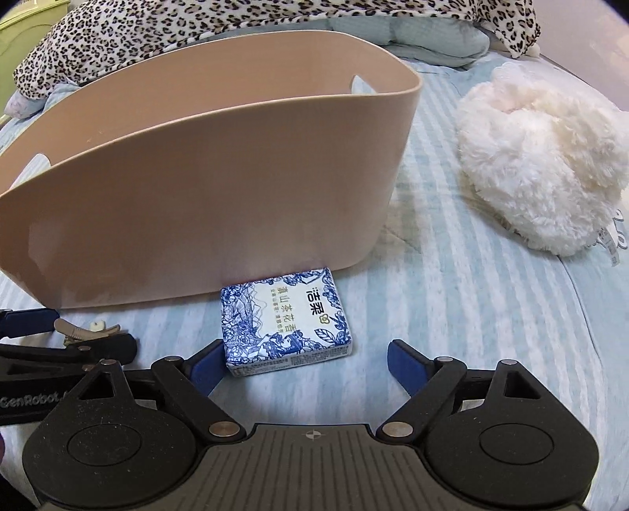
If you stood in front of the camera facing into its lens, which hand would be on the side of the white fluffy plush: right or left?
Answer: Left
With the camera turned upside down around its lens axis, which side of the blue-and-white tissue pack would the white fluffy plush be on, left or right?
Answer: Left
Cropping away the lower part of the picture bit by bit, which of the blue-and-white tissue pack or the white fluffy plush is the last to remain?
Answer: The white fluffy plush
